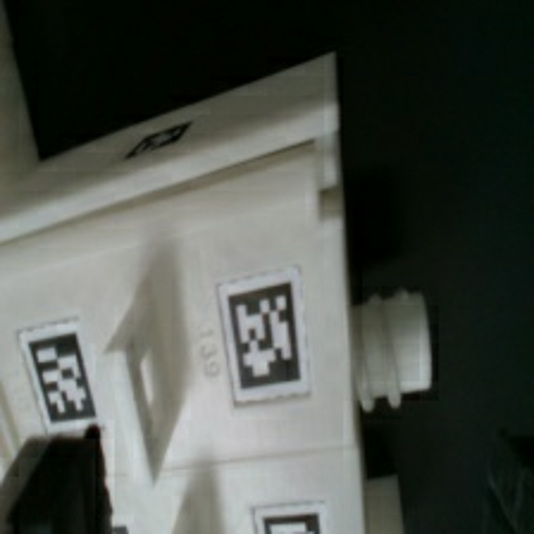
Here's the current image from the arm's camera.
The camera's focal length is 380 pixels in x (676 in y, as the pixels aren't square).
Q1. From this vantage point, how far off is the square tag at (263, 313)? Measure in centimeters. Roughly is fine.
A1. 11

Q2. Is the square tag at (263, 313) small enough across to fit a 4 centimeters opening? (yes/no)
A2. Yes.

